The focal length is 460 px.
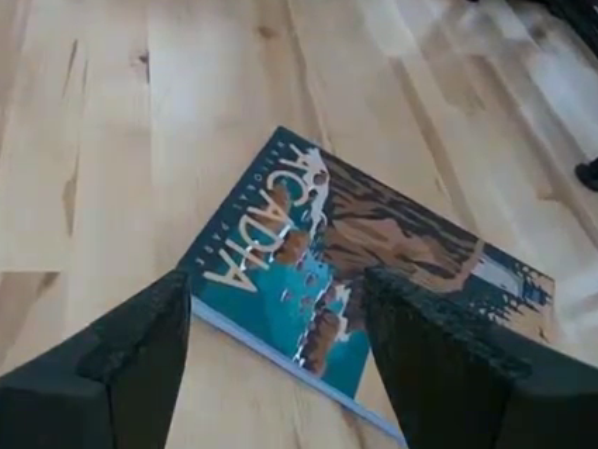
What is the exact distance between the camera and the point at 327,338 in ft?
0.834

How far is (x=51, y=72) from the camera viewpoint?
0.285 m

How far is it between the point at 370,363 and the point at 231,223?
111 millimetres

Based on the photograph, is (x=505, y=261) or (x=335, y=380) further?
(x=505, y=261)

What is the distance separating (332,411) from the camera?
234 millimetres

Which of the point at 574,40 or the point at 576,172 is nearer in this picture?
the point at 576,172

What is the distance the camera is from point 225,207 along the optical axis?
0.906ft

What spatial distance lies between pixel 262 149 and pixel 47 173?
0.455 ft

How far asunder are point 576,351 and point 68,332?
0.999 feet

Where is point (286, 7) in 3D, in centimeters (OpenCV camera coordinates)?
(-1.3, -20.3, 42.4)

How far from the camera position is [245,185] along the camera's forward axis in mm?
291

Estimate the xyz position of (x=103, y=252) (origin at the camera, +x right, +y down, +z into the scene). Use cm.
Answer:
(-10.5, 1.5, 23.3)

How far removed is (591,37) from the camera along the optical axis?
471 mm

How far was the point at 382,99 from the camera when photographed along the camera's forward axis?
1.292 feet

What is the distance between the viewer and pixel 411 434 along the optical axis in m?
0.088

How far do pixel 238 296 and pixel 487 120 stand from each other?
301mm

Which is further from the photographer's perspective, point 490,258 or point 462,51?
point 462,51

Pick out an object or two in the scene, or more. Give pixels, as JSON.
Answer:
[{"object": "arcadia book", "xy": [355, 285]}]
